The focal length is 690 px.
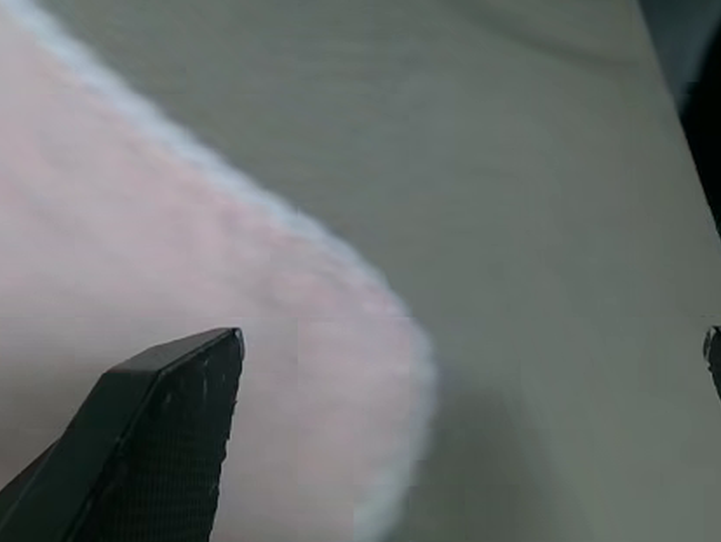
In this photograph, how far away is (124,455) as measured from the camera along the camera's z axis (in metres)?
0.065

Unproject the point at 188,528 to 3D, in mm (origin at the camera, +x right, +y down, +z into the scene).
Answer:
(-20, 30, 79)

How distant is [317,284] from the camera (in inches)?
6.26

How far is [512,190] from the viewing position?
20.0 cm

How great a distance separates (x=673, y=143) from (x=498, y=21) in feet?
0.266

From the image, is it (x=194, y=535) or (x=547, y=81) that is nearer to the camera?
(x=194, y=535)

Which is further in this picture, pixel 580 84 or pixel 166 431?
pixel 580 84

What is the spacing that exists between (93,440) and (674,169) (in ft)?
0.672

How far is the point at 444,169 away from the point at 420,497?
0.100 metres

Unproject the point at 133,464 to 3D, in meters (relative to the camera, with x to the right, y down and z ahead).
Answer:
(-0.022, 0.019, 0.067)

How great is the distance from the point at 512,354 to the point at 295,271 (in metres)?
0.055

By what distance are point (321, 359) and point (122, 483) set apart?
0.083 m

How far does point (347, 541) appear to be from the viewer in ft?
0.412

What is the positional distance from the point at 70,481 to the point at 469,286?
123mm

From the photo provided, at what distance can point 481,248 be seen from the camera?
18.2 cm

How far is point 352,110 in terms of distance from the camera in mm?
212

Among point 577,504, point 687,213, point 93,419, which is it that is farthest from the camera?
point 687,213

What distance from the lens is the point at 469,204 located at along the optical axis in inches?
7.58

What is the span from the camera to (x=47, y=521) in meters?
0.059

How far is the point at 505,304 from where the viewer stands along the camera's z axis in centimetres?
17.1

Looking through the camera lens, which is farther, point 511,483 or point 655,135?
point 655,135

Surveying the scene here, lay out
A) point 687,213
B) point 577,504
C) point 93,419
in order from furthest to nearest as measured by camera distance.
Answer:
point 687,213 > point 577,504 > point 93,419

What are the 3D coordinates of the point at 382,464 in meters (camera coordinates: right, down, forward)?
(0.004, 0.038, 0.135)
